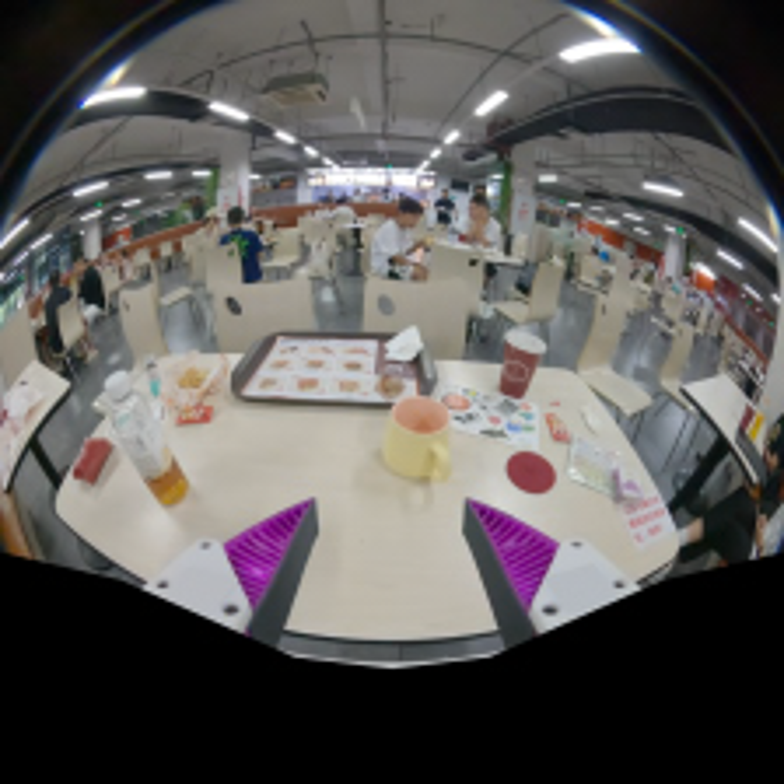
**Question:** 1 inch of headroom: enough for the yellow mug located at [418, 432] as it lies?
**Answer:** No

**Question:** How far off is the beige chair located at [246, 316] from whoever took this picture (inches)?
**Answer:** About 35.6 inches

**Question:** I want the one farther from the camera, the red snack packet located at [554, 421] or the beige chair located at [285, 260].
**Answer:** The beige chair

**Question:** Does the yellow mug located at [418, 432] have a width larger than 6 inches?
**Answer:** No

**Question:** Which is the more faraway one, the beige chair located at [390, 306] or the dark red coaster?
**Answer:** The beige chair

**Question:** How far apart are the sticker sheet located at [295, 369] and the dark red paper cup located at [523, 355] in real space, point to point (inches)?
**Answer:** About 18.9 inches

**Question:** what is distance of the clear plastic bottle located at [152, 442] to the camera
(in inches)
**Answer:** About 11.6 inches

